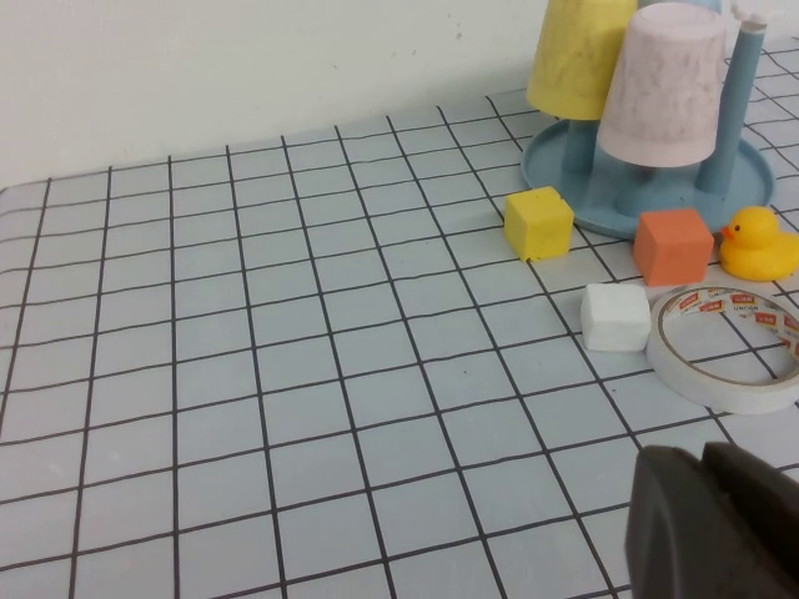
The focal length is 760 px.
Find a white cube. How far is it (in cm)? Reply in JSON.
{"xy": [614, 317], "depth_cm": 43.6}
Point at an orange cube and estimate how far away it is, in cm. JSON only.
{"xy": [674, 245], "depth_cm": 47.5}
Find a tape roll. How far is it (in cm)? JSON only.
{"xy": [728, 346], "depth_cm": 45.4}
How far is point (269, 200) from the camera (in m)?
0.586
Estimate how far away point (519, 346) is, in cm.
46.0
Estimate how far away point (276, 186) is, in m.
0.601
